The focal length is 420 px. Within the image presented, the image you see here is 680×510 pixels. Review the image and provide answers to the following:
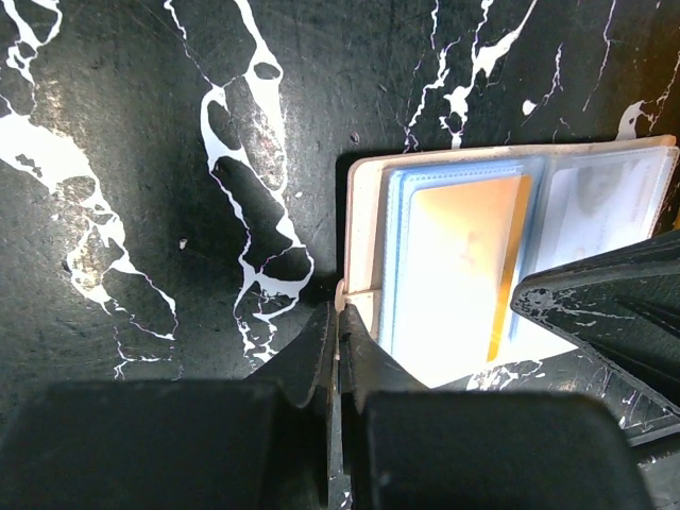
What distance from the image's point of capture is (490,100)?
0.478 ft

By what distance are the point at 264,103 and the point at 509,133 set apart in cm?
9.2

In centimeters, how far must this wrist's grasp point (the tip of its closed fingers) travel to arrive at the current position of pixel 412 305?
3.1

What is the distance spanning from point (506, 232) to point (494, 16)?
7.5 centimetres

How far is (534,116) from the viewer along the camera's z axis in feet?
0.509

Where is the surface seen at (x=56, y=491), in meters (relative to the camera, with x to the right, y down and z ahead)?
(-0.020, 0.016, 0.029)

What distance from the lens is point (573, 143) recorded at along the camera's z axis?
167 mm

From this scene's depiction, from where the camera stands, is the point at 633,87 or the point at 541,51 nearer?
the point at 541,51

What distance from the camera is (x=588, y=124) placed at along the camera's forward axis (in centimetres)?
16.6

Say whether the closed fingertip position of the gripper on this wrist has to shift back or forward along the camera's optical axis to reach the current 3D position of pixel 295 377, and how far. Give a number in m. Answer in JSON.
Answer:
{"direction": "back", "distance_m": 0.069}

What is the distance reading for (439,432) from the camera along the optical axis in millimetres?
31

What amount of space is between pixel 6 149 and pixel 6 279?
37mm

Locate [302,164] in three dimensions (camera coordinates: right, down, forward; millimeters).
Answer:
(-12, -30, 132)

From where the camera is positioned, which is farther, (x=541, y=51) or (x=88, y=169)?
(x=541, y=51)

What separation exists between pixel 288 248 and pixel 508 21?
0.105 metres

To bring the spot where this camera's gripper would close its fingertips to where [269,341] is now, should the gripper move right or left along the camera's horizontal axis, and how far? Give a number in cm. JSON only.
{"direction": "left", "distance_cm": 2.5}

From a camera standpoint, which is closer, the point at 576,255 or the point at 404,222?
the point at 404,222

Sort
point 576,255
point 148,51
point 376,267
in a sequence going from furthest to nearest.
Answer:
point 576,255 → point 376,267 → point 148,51

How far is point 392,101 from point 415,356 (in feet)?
0.326

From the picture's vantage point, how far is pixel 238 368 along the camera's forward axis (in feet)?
0.501

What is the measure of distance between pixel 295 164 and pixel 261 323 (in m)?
0.058

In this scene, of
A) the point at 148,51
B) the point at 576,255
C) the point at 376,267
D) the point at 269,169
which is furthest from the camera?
the point at 576,255

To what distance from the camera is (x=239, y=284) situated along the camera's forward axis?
140 millimetres

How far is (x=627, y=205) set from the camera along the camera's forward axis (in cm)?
17.9

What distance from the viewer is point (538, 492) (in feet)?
0.094

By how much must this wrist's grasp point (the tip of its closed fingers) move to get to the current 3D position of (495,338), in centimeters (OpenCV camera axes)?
(7.1, 1.6, 3.6)

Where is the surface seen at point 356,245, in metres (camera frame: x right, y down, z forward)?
(0.005, -0.005, 0.145)
